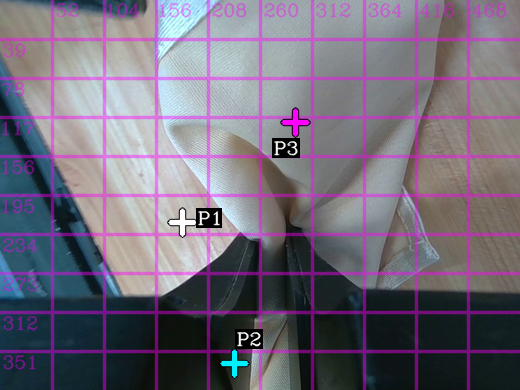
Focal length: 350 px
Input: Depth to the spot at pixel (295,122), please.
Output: Relative to the camera, the spot at pixel (295,122) sits at a depth of 9.8 centimetres.
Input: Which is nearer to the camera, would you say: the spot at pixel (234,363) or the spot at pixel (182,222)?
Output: In the depth comparison of the spot at pixel (234,363) and the spot at pixel (182,222), the closer one is the spot at pixel (234,363).
